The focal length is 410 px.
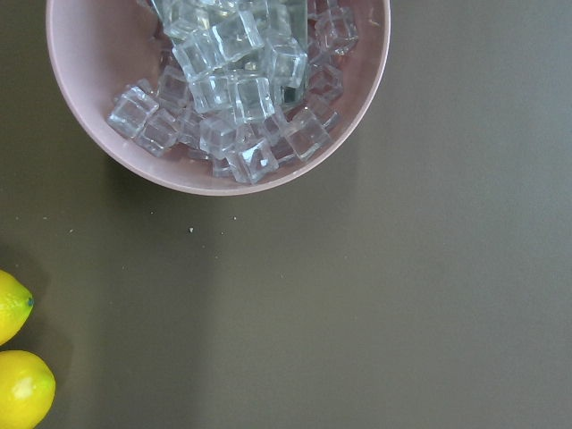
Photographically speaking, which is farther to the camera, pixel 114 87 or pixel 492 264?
pixel 492 264

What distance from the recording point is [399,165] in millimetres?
342

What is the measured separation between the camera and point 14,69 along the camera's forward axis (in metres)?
0.337

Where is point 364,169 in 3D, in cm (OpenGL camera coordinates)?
(6.4, 3.6, -34.2)

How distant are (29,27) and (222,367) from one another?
324mm

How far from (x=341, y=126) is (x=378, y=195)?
0.337 feet

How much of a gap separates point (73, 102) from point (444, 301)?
0.312m

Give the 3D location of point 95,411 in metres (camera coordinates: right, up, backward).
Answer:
(-0.164, -0.169, -0.351)

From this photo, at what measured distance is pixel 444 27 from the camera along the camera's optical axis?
337 mm

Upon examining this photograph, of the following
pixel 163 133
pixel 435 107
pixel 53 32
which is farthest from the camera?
pixel 435 107

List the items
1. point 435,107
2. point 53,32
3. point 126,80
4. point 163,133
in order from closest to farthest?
point 53,32, point 163,133, point 126,80, point 435,107

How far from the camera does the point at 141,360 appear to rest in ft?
1.147

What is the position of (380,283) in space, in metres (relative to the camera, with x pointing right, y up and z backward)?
(0.078, -0.059, -0.347)

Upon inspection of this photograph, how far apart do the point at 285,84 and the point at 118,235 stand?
7.59 inches

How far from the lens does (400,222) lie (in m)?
0.344

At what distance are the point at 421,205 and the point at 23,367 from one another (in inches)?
13.13

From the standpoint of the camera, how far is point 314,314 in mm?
348

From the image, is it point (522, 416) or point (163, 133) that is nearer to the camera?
point (163, 133)

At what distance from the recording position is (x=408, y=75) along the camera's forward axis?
0.338 metres

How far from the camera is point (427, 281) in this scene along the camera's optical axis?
347 millimetres

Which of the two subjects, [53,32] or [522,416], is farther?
[522,416]

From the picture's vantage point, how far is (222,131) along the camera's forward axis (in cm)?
26.1

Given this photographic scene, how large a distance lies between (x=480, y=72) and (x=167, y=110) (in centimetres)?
25.1
